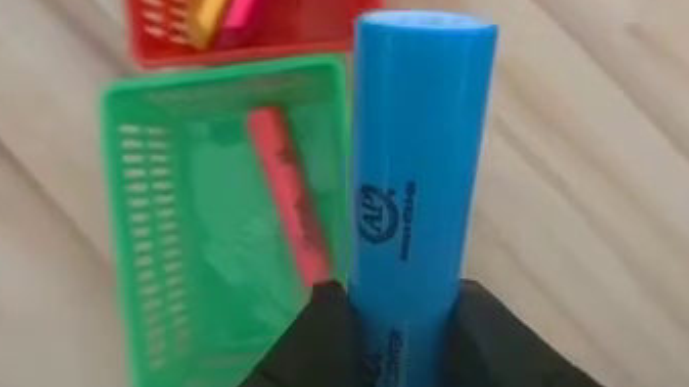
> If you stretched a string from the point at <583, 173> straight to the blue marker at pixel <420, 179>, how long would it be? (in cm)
about 27.4cm
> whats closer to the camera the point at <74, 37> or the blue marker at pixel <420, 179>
the blue marker at pixel <420, 179>
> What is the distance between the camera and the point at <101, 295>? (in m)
about 0.360m
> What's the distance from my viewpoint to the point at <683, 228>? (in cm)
about 33.2cm
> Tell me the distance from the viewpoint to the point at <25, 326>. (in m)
about 0.365m
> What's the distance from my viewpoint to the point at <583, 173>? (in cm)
about 33.5cm
